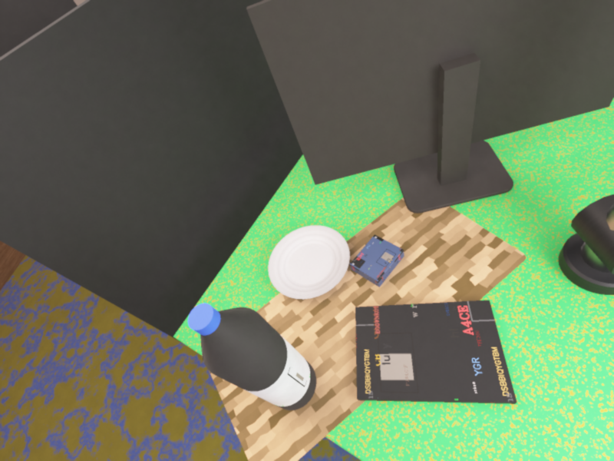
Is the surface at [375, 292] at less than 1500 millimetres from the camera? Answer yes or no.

yes

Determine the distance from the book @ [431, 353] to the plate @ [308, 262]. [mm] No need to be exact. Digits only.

302

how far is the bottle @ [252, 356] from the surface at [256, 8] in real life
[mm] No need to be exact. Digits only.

464

